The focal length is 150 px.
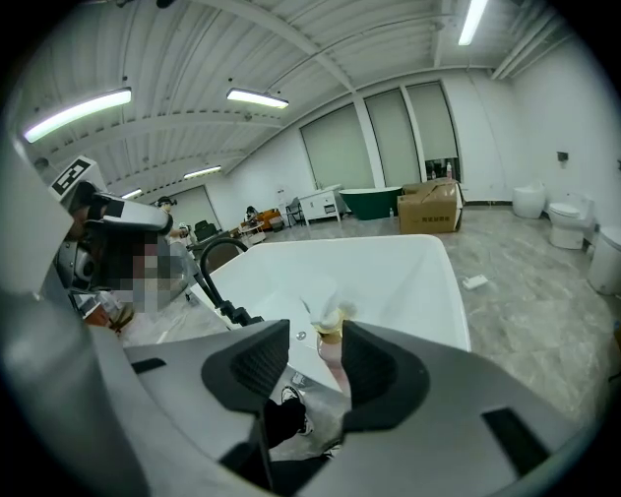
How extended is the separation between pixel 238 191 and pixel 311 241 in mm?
5834

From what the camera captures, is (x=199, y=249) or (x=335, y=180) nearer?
(x=199, y=249)

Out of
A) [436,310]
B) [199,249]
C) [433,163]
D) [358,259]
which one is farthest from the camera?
[433,163]

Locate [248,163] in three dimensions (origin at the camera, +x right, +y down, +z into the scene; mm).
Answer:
(-2193, -2962, 4606)

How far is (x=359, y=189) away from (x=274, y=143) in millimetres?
2925

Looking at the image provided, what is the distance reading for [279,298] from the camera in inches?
49.66

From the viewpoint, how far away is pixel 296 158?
371.2 cm

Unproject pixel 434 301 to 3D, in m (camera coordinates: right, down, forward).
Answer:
(0.436, 0.189, 0.413)

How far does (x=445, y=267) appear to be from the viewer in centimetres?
41.4

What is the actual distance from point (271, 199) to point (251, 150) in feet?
5.694

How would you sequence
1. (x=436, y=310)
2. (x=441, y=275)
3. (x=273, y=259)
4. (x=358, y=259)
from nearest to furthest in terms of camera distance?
1. (x=436, y=310)
2. (x=441, y=275)
3. (x=358, y=259)
4. (x=273, y=259)

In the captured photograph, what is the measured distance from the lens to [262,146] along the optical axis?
401.1cm

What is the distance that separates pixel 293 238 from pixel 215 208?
14.071 ft

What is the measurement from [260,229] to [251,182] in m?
2.061

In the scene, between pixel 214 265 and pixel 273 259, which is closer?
pixel 273 259

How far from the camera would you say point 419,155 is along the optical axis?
2.218 m

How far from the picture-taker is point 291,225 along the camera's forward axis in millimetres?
4518

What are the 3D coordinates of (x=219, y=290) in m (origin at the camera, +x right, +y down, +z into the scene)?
(-0.727, 0.338, 1.070)

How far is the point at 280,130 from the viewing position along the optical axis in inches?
129.81

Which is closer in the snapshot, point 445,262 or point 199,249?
point 445,262

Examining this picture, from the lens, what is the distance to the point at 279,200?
430.6 cm

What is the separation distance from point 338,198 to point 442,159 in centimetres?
236.9

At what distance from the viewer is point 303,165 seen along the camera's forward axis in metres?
3.713
